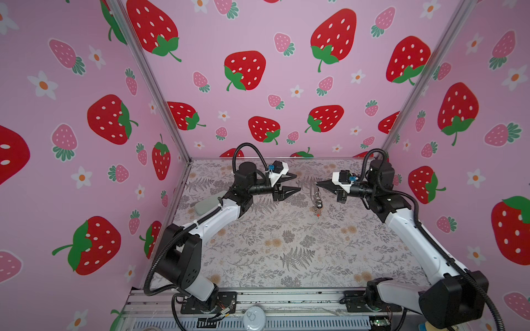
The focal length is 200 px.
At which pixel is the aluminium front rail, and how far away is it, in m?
(278, 302), 0.772 m
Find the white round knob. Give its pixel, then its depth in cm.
(254, 317), 67.7 cm
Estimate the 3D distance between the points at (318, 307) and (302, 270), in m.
0.142
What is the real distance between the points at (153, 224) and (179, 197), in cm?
19.6
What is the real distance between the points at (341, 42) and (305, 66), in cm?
15.9
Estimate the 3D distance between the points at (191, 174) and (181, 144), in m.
0.181
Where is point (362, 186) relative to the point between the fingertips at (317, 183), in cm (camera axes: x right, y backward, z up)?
12.9, 6.6, -0.7
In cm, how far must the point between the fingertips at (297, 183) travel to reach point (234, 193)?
23.3
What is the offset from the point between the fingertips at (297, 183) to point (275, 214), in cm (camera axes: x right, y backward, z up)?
-8.1, -26.1, -16.2
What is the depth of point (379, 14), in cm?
73.3
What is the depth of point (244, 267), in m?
0.845
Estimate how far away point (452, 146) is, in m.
0.762
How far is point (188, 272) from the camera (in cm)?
45.5
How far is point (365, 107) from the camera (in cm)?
102.6
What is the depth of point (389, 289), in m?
0.602
